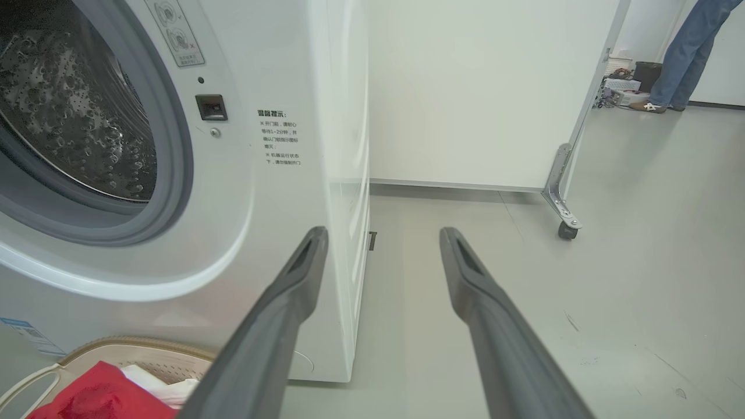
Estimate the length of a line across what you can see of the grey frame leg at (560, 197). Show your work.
Actual size: about 22.6 cm
Edge pixels: (555, 157), (565, 238)
Size in the image = sqrt((565 - 555)^2 + (238 - 157)^2) = 82 px
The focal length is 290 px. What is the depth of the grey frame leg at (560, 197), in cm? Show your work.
Depth = focal length * actual size / size in the image = 290 * 22.6 / 82 = 79.9 cm
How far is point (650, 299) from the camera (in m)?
0.58
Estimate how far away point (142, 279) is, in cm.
33.3
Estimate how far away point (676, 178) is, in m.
1.04
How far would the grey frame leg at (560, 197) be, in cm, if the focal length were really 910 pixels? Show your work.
Depth = focal length * actual size / size in the image = 910 * 22.6 / 82 = 250.8 cm
